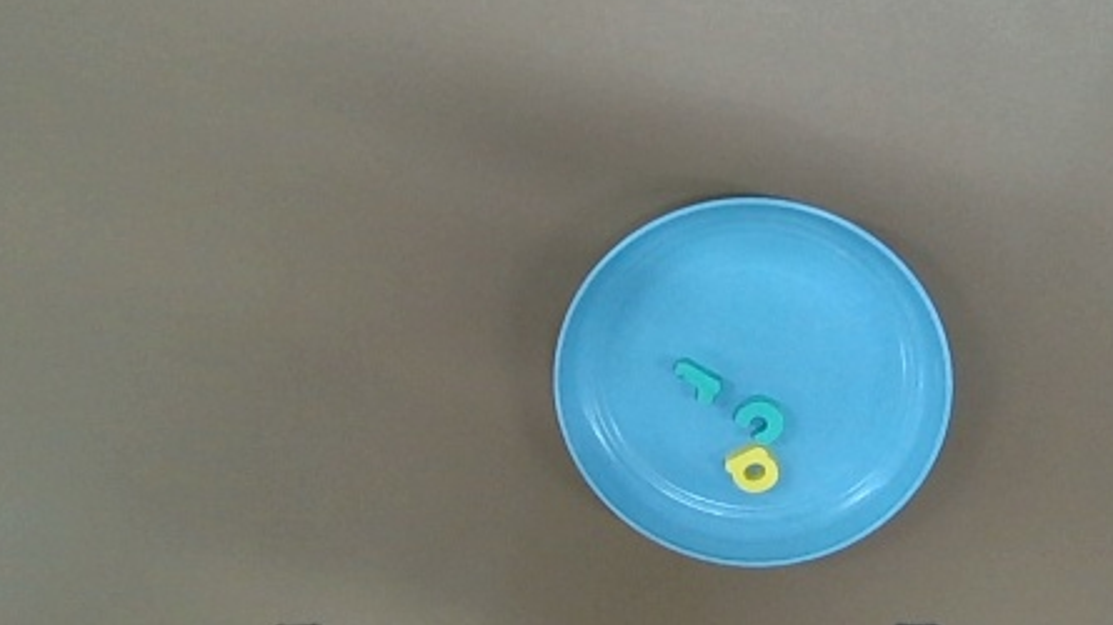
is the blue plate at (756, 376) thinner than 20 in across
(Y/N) Y
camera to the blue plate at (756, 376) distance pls I'd say 500 mm.
